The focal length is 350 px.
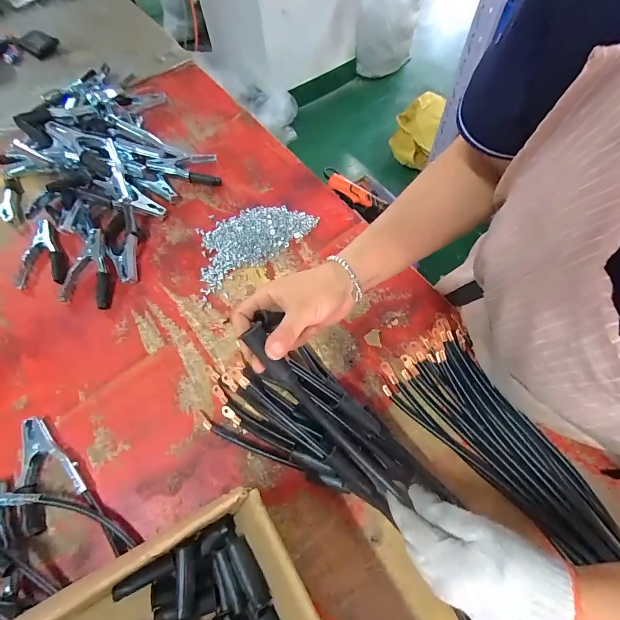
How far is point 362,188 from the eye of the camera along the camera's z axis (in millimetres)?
1028

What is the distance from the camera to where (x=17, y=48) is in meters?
0.970

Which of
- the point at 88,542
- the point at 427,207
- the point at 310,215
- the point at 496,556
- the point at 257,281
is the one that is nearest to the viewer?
the point at 496,556

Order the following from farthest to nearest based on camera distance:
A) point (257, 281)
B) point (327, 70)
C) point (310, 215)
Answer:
point (327, 70) → point (310, 215) → point (257, 281)

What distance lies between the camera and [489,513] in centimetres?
43.5

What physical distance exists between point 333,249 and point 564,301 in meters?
0.466

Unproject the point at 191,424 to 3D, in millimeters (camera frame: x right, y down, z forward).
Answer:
(-171, 165, 499)

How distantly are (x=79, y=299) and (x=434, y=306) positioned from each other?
0.605 meters

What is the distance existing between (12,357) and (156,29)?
35.34 inches

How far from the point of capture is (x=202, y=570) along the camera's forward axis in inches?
15.28

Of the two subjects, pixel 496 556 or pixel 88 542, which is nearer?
pixel 496 556

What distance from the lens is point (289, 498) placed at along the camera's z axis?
45.0 cm

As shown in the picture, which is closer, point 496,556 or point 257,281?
point 496,556

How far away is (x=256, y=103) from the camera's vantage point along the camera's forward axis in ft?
6.613

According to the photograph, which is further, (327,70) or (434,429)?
(327,70)

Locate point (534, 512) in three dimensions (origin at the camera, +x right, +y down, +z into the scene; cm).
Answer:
(26.1, 23.5, 40.2)

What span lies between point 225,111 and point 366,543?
2.929ft

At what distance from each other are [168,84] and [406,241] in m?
0.878

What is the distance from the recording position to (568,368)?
19.6 cm

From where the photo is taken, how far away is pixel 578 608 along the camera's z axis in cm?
25.8

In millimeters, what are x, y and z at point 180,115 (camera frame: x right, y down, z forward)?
(-312, -467, 829)

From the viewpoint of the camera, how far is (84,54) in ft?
3.165

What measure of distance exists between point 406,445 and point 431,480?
2.32 inches
